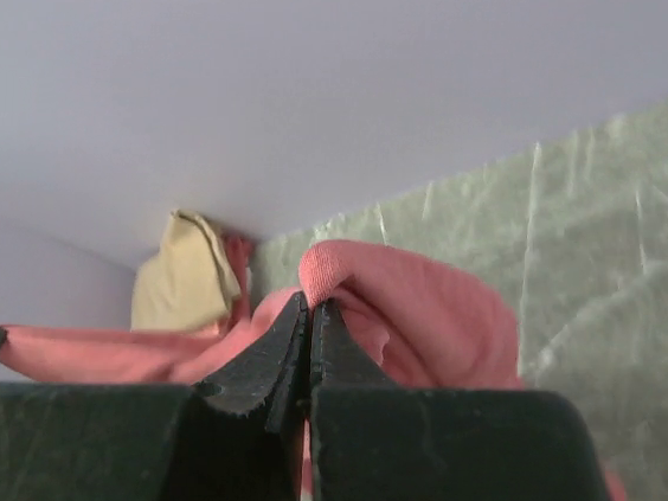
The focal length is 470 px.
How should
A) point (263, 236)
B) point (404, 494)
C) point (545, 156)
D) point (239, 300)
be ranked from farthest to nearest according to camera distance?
point (263, 236) → point (239, 300) → point (545, 156) → point (404, 494)

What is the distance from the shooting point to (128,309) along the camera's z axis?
980 millimetres

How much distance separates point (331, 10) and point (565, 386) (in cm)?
44.6

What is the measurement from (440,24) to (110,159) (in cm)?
48.0

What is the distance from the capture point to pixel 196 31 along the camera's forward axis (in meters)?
0.469

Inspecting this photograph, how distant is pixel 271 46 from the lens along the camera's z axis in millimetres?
485

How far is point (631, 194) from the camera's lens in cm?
51.3

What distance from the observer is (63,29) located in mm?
469

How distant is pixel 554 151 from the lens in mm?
587

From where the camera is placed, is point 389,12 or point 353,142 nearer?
point 389,12

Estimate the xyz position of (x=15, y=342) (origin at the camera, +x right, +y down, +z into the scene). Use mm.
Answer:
(-291, 85, 421)

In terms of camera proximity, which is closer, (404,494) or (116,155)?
(404,494)

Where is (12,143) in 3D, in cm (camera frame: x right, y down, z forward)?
(-44.7, -14.8, 63.5)

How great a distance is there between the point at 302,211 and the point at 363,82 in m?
0.289

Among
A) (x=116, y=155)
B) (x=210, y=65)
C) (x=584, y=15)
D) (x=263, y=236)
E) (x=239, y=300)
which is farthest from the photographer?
(x=263, y=236)

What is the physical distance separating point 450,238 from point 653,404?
0.288 m

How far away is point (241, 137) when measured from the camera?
613 millimetres

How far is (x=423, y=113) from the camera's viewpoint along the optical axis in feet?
1.849

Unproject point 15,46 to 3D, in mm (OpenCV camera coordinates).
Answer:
(-341, -219, 490)

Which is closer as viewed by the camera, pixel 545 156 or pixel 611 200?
pixel 611 200

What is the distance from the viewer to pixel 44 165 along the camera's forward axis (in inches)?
26.63

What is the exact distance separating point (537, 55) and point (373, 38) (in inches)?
6.84

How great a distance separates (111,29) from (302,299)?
0.463 meters
